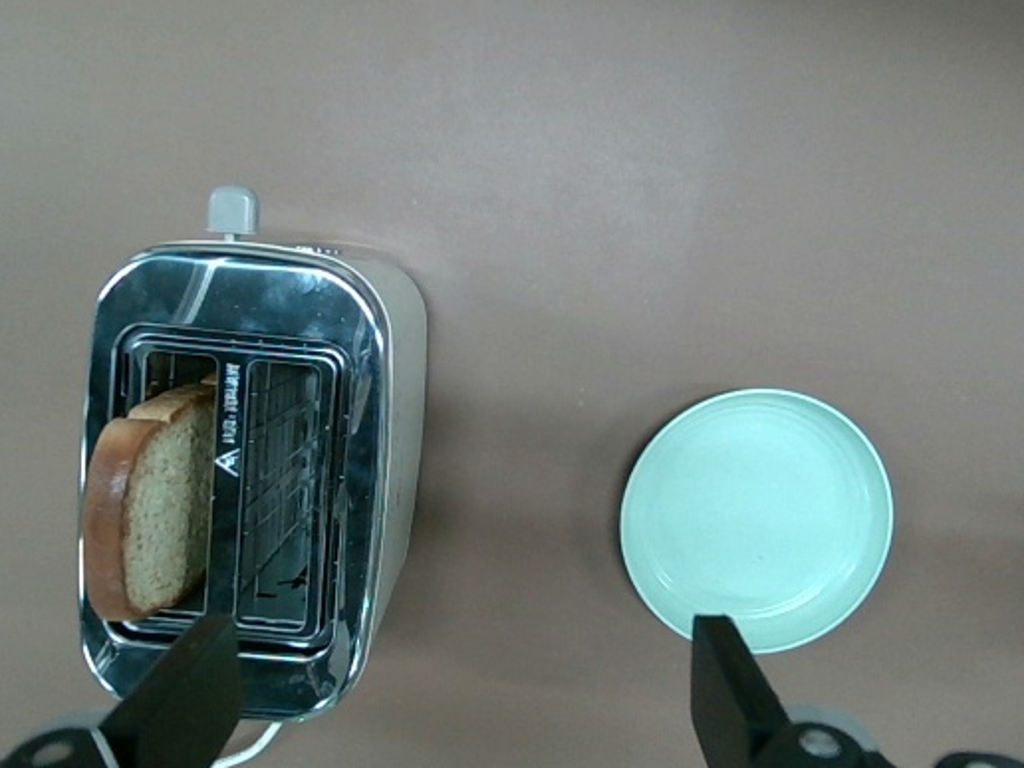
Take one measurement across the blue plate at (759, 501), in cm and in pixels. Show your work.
Physical span ≈ 19.6 cm
Opposite edges: (628, 488), (887, 549)
Apparent span = √((887 - 628)² + (549 - 488)²) = 266 px
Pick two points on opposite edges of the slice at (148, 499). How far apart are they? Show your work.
Physical span ≈ 10.2 cm
Opposite edges: (148, 401), (148, 614)
Apparent span = 614 - 401 = 213 px
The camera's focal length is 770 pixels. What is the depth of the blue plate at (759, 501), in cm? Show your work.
Depth = focal length · physical span / apparent span = 770 · 19.6 / 266 = 56.7 cm
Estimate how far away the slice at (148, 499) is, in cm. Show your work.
Depth = focal length · physical span / apparent span = 770 · 10.2 / 213 = 36.9 cm
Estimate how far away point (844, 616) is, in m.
0.56
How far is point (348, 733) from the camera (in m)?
0.59
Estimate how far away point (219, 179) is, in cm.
55.0
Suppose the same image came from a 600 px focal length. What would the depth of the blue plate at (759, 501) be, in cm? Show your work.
Depth = focal length · physical span / apparent span = 600 · 19.6 / 266 = 44.2 cm
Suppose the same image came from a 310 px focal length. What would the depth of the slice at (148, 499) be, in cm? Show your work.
Depth = focal length · physical span / apparent span = 310 · 10.2 / 213 = 14.8 cm
